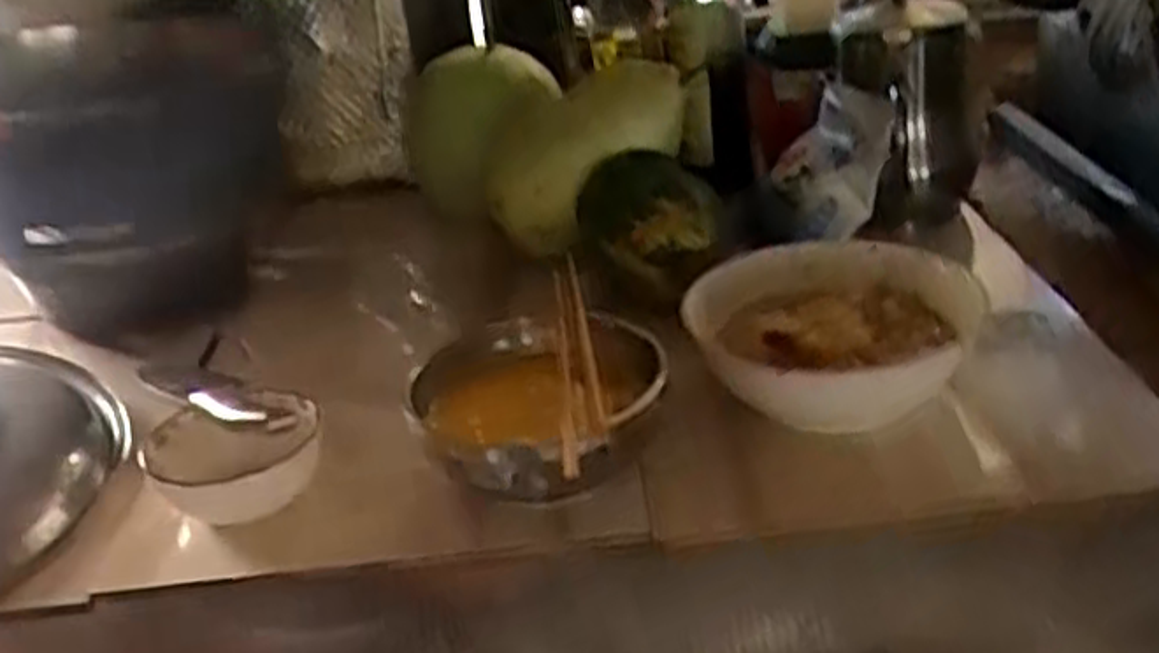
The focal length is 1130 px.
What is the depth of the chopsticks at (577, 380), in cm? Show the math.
Edge pixels: (564, 259), (579, 470)
Actual size ≈ 12.1 cm
Apparent size = sqrt((579 - 564)^2 + (470 - 259)^2) = 212 px
Depth = focal length * actual size / apparent size = 1130 * 12.1 / 212 = 64.5 cm
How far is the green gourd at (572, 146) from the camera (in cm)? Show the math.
Edge pixels: (496, 222), (675, 66)
Actual size ≈ 18.3 cm
Apparent size = sqrt((675 - 496)^2 + (222 - 66)^2) = 237 px
Depth = focal length * actual size / apparent size = 1130 * 18.3 / 237 = 87.3 cm
